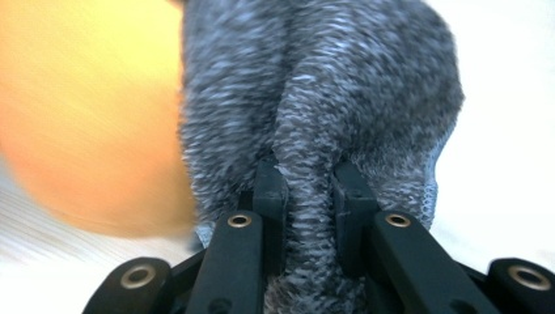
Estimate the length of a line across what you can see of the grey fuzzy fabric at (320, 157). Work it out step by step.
Real size ~ 9.2 cm
Edges: (185, 157), (437, 157)
Size in pixels = 437 - 185 = 252 px
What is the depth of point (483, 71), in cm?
22.3
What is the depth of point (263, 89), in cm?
9.0
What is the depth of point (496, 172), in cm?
18.5
